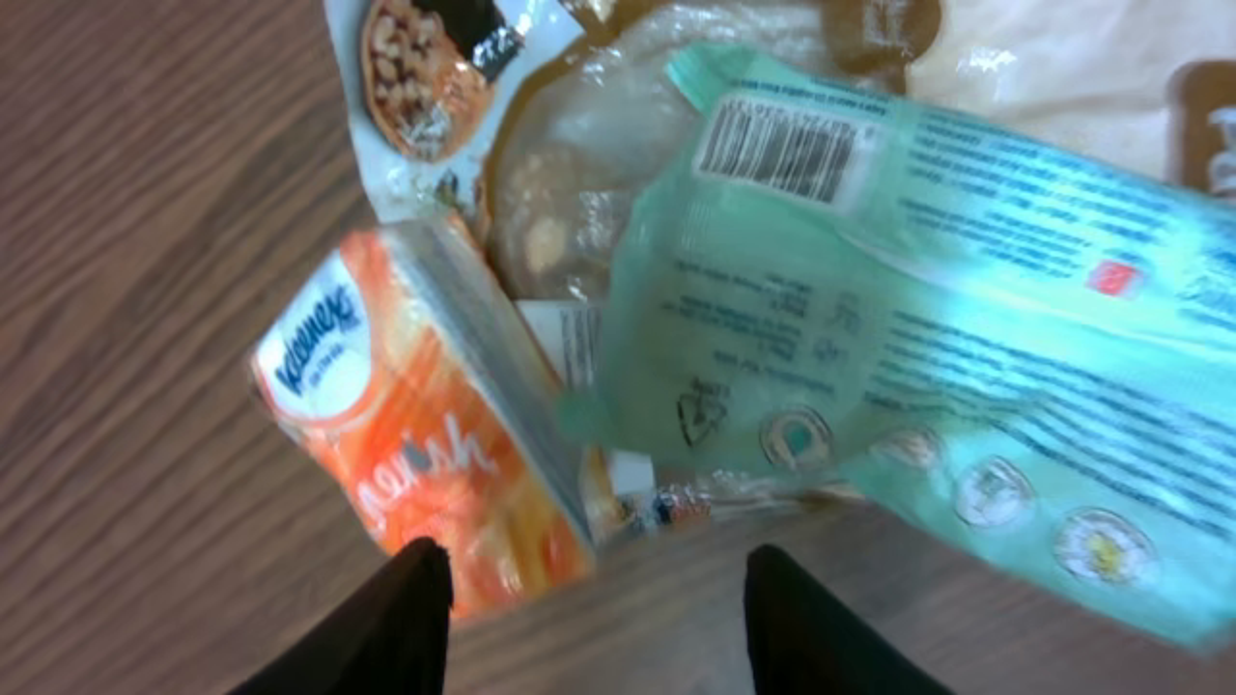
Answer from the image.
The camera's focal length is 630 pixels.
the orange Kleenex pack at (406, 379) width: 5 centimeters
max dimension of the orange Kleenex pack at (406, 379): 8 centimeters
